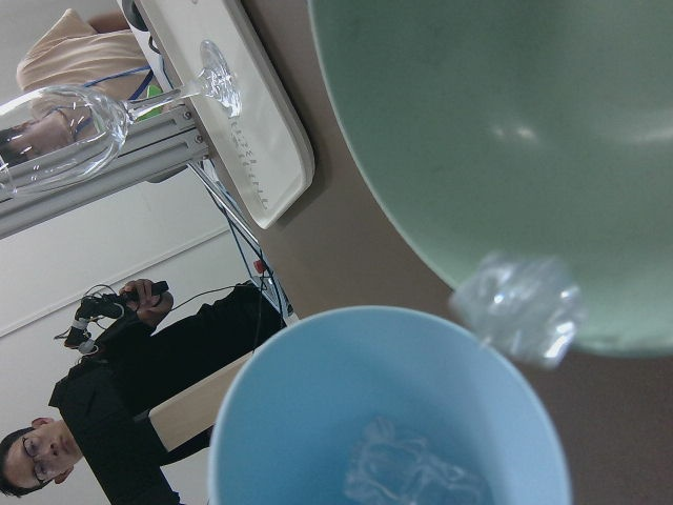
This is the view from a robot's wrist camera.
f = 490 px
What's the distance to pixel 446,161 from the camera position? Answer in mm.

165mm.

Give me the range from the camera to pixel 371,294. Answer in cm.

37.4cm.

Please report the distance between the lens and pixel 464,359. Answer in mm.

152mm.

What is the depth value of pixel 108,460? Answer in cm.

109.6cm.

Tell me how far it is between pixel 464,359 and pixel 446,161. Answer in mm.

65mm.

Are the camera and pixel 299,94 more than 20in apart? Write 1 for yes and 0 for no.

0

